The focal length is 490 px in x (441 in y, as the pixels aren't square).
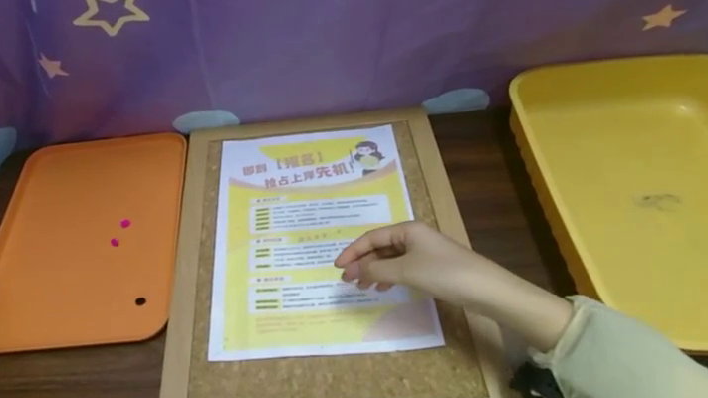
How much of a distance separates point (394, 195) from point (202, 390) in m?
0.287

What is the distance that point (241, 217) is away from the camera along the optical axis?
0.527 m

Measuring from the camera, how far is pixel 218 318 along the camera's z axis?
45.8 centimetres

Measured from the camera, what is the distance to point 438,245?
1.208ft

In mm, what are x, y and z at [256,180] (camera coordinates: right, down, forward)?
(-114, -24, 561)

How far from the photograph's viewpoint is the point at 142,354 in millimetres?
451

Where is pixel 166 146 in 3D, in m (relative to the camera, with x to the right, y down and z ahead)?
(-0.241, -0.074, 0.601)

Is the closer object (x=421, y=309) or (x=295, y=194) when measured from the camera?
(x=421, y=309)

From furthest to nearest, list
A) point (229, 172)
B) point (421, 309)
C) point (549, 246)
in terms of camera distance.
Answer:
point (229, 172)
point (549, 246)
point (421, 309)

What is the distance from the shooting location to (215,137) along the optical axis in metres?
0.607

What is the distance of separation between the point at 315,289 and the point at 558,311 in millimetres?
218

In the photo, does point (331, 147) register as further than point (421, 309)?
Yes

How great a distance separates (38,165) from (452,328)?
53.2 centimetres

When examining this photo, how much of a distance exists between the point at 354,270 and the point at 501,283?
10.9 cm

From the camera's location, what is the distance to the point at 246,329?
0.449 metres

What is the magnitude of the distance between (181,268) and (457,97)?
392 mm

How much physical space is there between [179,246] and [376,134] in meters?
0.278

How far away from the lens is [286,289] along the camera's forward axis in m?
0.476

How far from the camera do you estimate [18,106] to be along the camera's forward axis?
54.5 cm

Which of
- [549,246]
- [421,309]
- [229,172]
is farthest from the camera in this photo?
[229,172]

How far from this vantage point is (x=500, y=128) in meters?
0.612

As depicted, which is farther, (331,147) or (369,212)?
(331,147)

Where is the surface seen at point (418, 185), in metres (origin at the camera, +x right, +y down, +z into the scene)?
(0.070, -0.017, 0.554)
